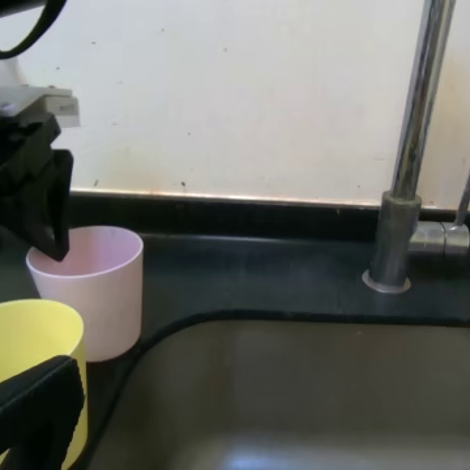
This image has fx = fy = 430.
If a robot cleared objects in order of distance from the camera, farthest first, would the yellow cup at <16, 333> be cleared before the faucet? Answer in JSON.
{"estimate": "no"}
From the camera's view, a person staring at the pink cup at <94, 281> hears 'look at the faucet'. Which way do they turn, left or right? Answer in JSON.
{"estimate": "right"}
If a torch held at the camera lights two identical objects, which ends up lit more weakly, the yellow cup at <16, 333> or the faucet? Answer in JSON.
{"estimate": "the faucet"}
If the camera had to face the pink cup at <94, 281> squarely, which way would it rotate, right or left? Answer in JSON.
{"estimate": "left"}
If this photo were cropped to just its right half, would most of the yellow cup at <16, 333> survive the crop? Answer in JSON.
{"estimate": "no"}
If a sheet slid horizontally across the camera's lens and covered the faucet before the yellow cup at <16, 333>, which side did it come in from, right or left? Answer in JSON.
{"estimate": "right"}
